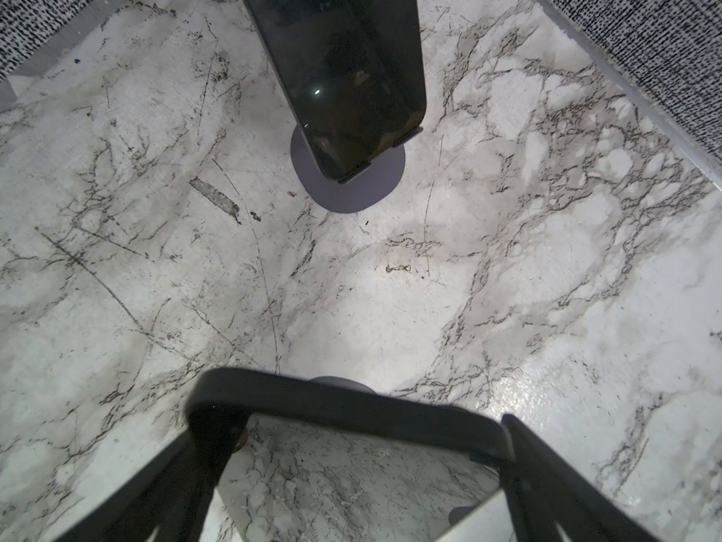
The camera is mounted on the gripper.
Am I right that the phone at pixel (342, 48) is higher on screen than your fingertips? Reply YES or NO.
YES.
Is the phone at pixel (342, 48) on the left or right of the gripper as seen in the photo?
Left, no doubt.
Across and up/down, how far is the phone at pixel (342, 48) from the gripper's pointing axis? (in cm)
Go 1.0 centimetres to the left and 10.7 centimetres up.
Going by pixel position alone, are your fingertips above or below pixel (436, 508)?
The fingertips appear above pixel (436, 508) in the picture.
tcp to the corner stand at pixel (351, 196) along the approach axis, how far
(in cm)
Approximately 16.7 centimetres.
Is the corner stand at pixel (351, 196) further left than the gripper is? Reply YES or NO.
YES
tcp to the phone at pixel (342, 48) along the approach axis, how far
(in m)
The phone at pixel (342, 48): 0.094 metres.
